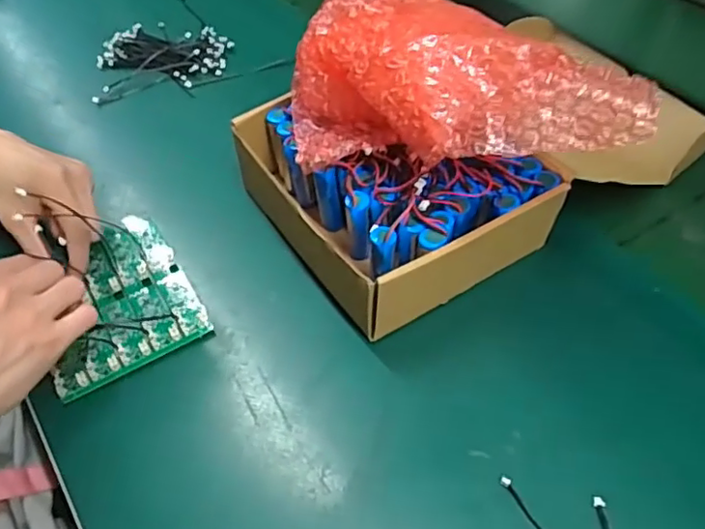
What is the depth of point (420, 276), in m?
0.45
